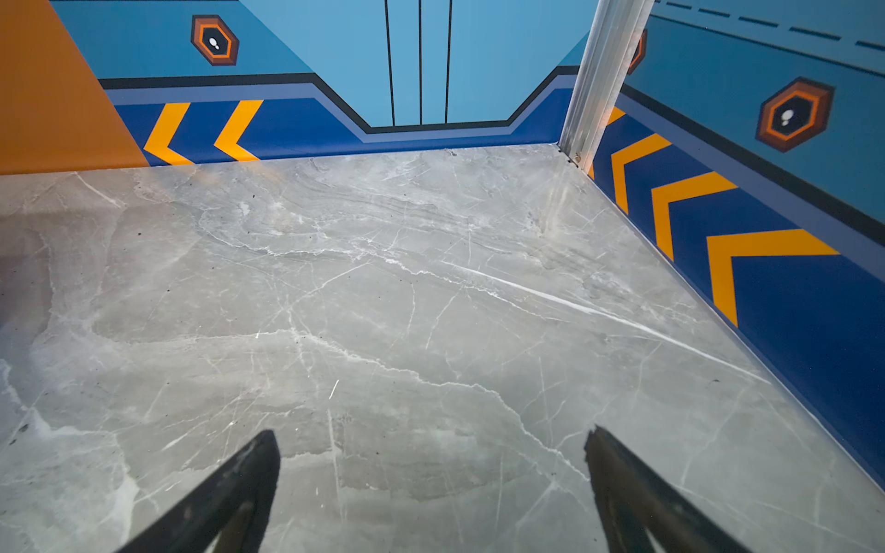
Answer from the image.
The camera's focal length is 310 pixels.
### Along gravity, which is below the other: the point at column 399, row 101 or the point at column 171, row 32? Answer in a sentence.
Of the point at column 399, row 101 and the point at column 171, row 32, the point at column 399, row 101 is lower.

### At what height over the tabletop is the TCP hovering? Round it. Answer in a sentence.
The fingertips are 8 centimetres off the tabletop.

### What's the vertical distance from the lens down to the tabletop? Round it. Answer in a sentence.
The lens's height over the tabletop is 18 centimetres.

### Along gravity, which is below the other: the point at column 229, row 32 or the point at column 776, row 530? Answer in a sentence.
The one that's lower is the point at column 776, row 530.

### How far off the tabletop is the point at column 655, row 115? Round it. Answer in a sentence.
The point at column 655, row 115 is 6 centimetres above the tabletop.

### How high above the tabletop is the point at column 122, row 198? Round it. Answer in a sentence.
The point at column 122, row 198 is 0 centimetres above the tabletop.

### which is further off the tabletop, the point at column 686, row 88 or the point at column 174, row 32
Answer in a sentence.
Of the point at column 686, row 88 and the point at column 174, row 32, the point at column 174, row 32 is higher.

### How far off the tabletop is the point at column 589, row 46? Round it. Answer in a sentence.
Relative to the tabletop, the height of the point at column 589, row 46 is 10 centimetres.

